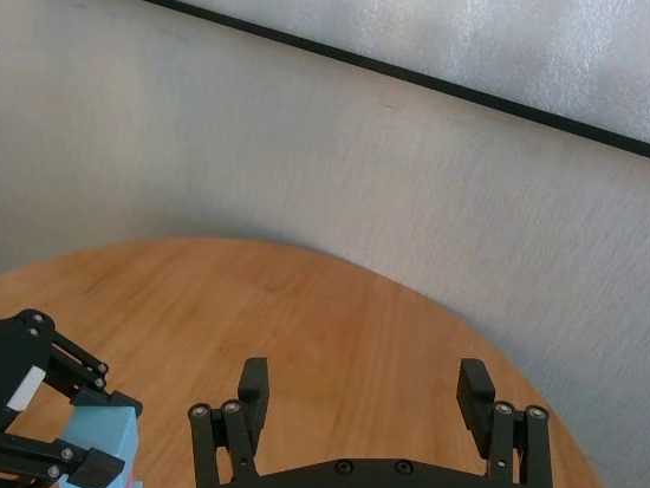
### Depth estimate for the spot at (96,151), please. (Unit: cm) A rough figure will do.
77cm

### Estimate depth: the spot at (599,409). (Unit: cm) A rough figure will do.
52cm

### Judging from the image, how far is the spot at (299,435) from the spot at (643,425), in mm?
403mm

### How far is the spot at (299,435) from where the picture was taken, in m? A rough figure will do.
0.37m

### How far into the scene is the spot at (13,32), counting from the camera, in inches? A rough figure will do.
30in

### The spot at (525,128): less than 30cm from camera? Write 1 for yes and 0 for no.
0

